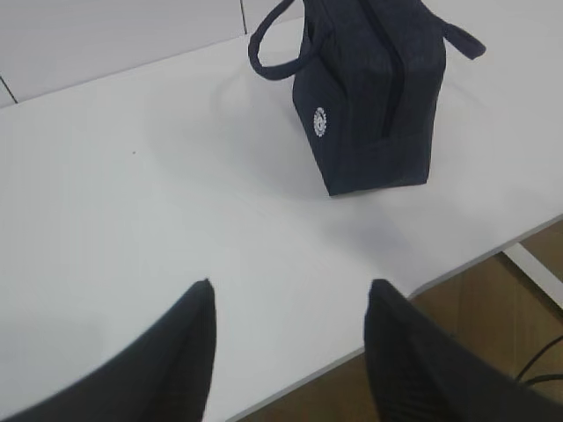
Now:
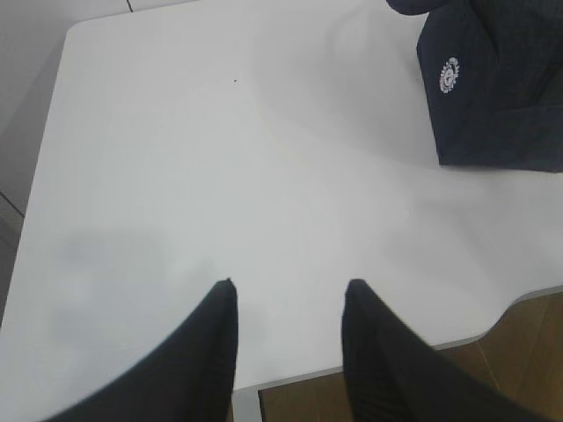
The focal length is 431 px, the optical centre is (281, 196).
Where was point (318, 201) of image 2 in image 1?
[232, 249]
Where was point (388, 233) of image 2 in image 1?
[297, 263]
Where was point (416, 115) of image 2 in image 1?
[302, 157]
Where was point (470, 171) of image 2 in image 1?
[354, 197]
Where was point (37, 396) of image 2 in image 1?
out of view
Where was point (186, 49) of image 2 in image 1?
[79, 131]
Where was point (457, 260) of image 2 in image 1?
[358, 274]
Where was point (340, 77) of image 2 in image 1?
[232, 134]
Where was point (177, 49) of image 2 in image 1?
[70, 132]
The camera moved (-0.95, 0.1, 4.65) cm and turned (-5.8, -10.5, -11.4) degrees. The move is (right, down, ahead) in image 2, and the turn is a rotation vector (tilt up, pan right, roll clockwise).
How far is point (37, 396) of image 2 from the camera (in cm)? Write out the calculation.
Same point in image 1: out of view, so can't triangulate
Depth by eye ≈ 33.9 cm
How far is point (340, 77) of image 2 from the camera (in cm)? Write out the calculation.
Same point in image 1: (232, 134)
Lens distortion: small
Corrected for the turn = (232, 134) rotated by (5.8, 10.5, 11.4) degrees = (328, 88)
Disparity in x = 328 - 340 = -12 px
Pixels from centre = 328 - 281 = 47 px
Depth = (focal length × move right - pixels from centre × move ahead) / disparity = (431 × (-0.95) - 47 × 4.65) / (-12) = (-409.45 - 218.55) / (-12) = -628 / (-12) = 52.3 cm
